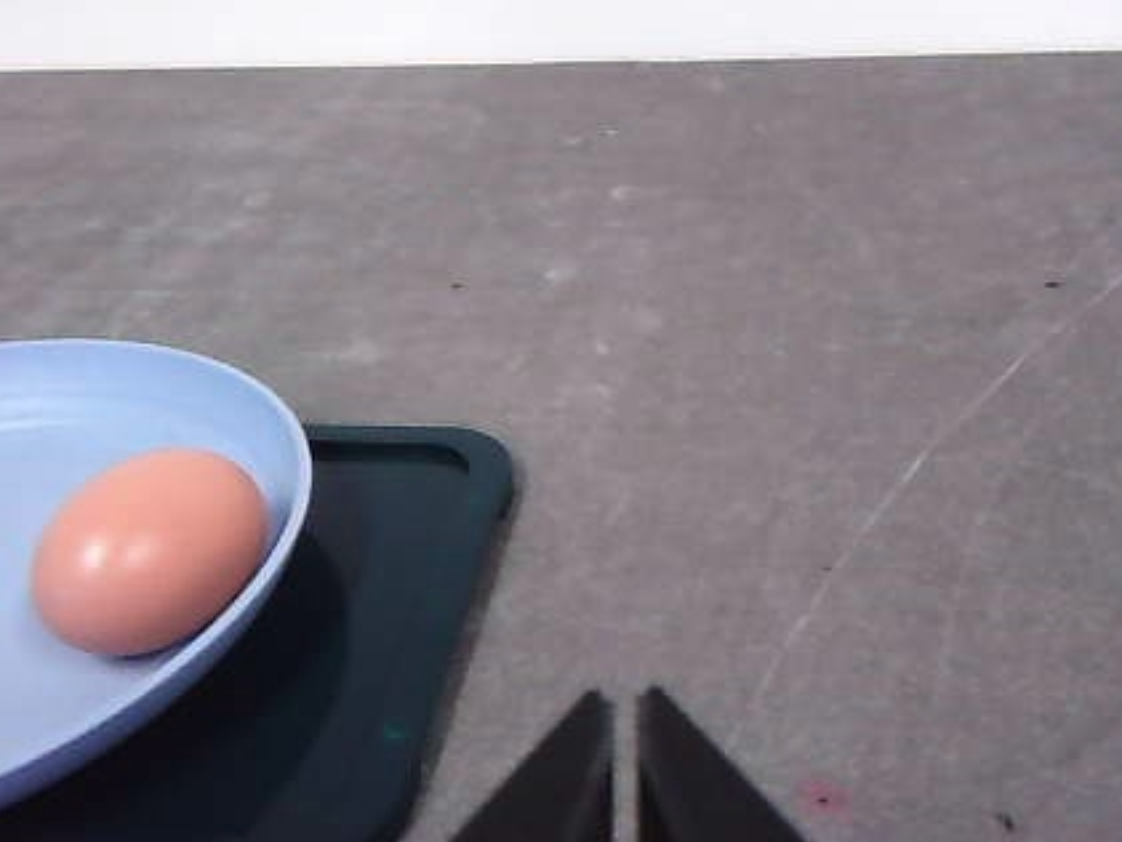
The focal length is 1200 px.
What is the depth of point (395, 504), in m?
0.349
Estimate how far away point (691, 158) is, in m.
0.576
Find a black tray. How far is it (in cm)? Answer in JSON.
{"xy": [267, 787], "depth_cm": 26.3}
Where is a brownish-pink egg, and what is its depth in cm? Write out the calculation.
Pixel: (155, 544)
Edge pixels: (61, 639), (236, 464)
Size in the image = √((236 − 61)² + (639 − 464)²) = 247 px
Actual size ≈ 5.6 cm
Depth = focal length × actual size / size in the image = 1200 × 5.6 / 247 = 27.2 cm
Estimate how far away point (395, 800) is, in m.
0.255
